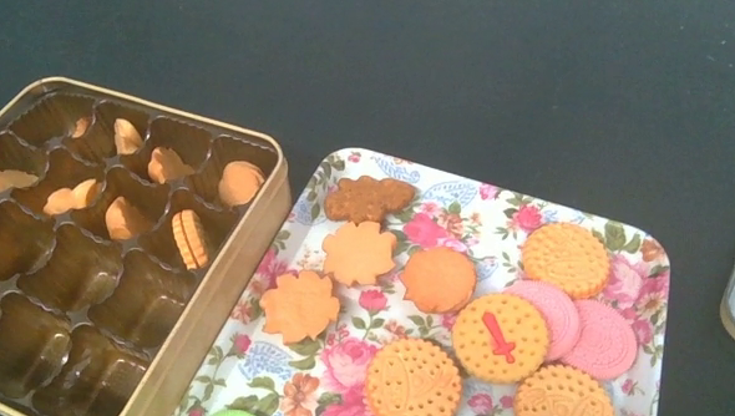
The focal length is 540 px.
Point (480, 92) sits 408 millimetres from the camera.
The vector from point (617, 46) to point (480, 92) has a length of 128 millimetres.
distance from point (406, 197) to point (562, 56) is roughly 199 millimetres
